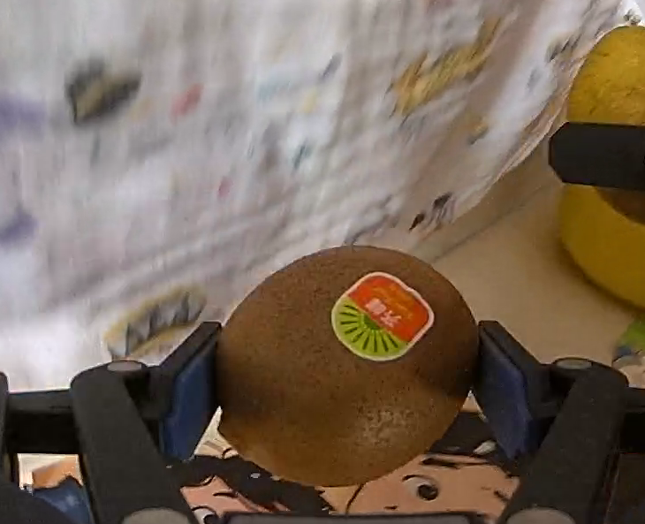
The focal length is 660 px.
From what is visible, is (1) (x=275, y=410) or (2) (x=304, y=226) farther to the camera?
(2) (x=304, y=226)

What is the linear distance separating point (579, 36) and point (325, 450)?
35.1 cm

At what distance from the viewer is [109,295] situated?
163 mm

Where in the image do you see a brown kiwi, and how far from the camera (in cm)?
(348, 364), 12.0 cm

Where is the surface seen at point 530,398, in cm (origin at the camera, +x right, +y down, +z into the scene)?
(3.4, 2.3, 10.4)

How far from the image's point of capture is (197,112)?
15.3 cm

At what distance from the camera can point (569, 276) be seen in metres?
0.473

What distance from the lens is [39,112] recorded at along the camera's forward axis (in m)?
0.121

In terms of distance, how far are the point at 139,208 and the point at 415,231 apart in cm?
20.8

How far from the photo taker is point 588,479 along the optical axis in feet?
0.227

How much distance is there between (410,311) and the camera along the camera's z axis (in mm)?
129

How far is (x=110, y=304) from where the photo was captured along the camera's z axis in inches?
6.50

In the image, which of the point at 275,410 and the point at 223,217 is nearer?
the point at 275,410

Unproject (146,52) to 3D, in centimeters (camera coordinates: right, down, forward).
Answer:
(-3.8, -4.4, 13.2)

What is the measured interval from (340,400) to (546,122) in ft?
1.194

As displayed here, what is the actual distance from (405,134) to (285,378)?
0.463 ft

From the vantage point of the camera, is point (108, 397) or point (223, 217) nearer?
point (108, 397)

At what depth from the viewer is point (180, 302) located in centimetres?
18.7
